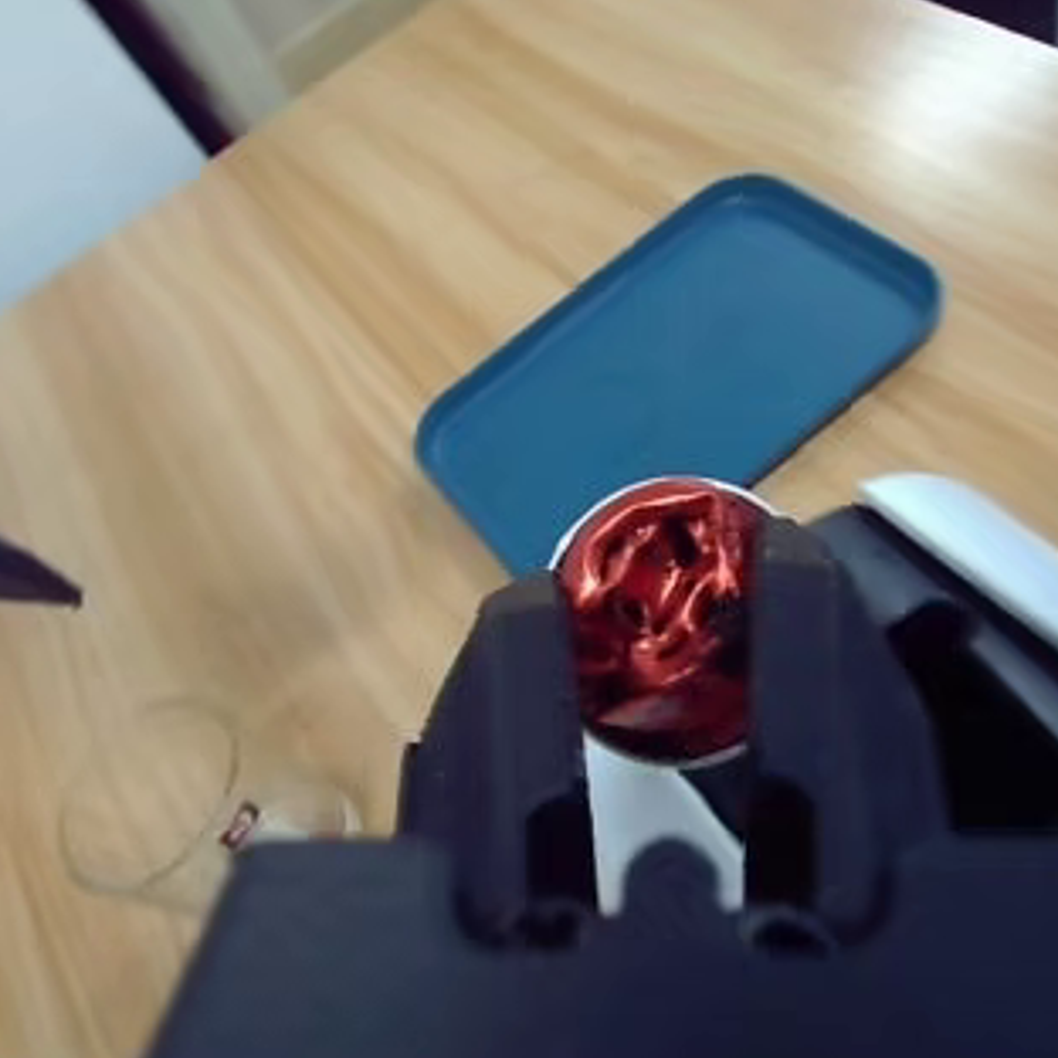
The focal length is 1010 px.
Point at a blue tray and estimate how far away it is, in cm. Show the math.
Position in the image: (737, 330)
Edges: (478, 532), (865, 228)
Span in the image = √((865 - 478)² + (532 - 228)²) = 492 px
Real span ≈ 24.1 cm
Distance = focal length · real span / span in the image = 1010 · 24.1 / 492 = 49.5 cm
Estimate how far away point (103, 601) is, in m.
0.545
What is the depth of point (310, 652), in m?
0.479
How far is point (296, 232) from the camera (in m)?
0.674
